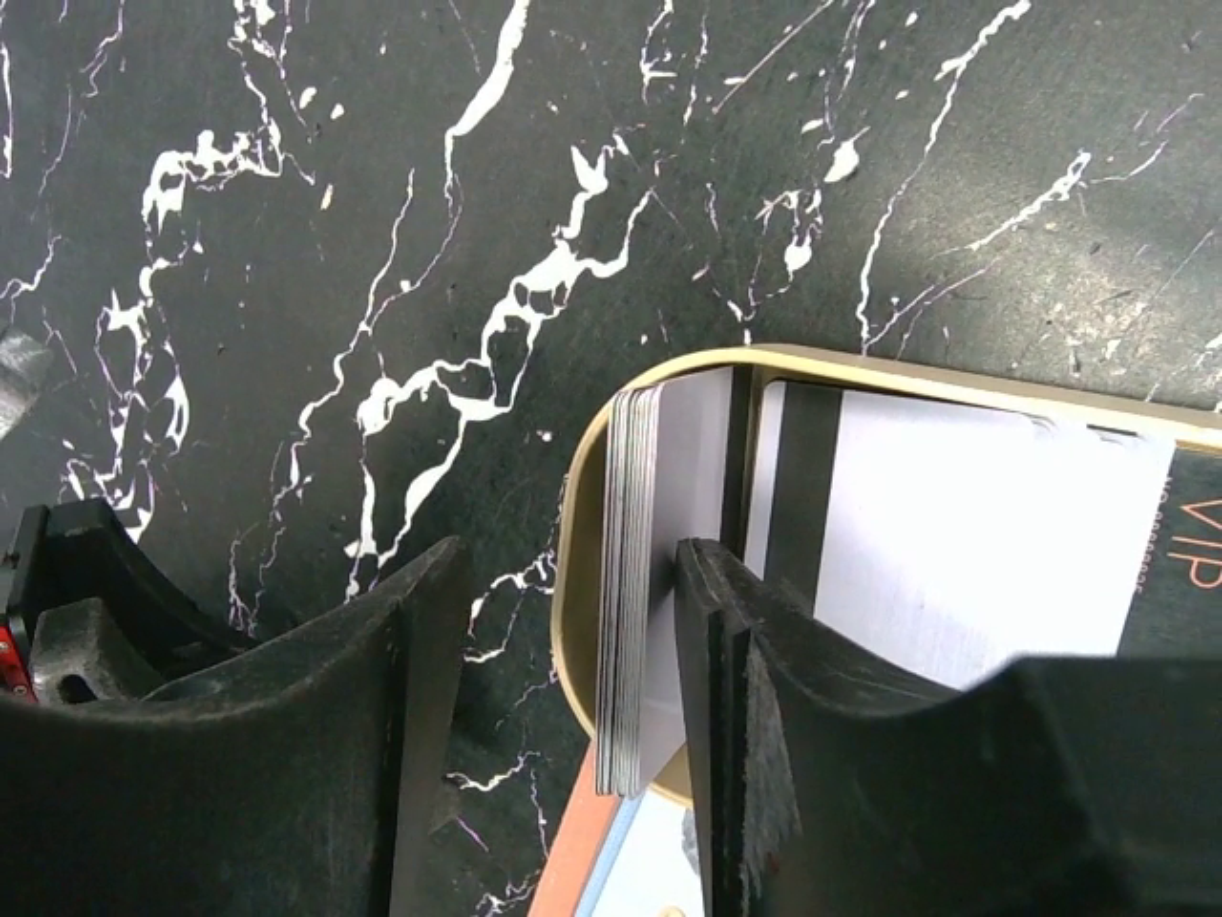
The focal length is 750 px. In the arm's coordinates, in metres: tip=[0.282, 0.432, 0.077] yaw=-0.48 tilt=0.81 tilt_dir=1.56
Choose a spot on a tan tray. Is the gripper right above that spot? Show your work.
Tan tray: pixel (579, 686)
Spot straight below the gripper: (600, 533)
Gap right in the picture ≈ -0.005 m
Gap up in the picture ≈ -0.036 m
Picture right, in the arm's axes = (cos(yaw), sin(yaw)) = (cos(-0.48), sin(-0.48)) = (0.887, -0.462)
Picture up, in the arm's axes = (-sin(yaw), cos(yaw)) = (0.462, 0.887)
Move = gap right × picture right + gap up × picture up = -0.005 × (0.887, -0.462) + (-0.036) × (0.462, 0.887) = (-0.021, -0.030) m
Goal = tip + move = (0.282, 0.432) + (-0.021, -0.030) = (0.261, 0.402) m
Length of the move = √((-0.021)² + (-0.030)²) = 0.037 m
Lined up (within 0.02 m)? 0.037 ≥ 0.02, so no
